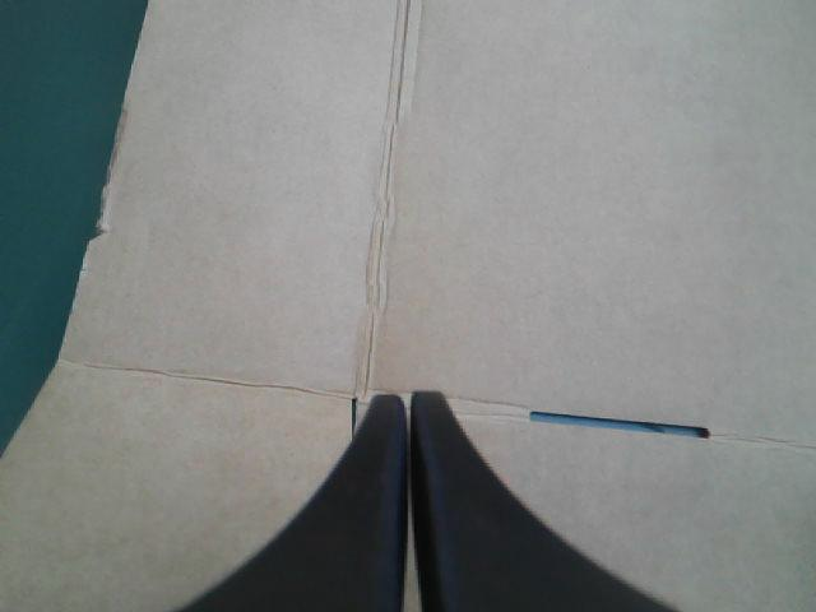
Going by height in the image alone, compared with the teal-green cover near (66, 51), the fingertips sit lower.
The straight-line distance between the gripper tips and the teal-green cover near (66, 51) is 25 cm.
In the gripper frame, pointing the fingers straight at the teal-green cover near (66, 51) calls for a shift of 14 cm left and 6 cm up.
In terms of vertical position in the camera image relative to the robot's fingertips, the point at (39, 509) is further down.
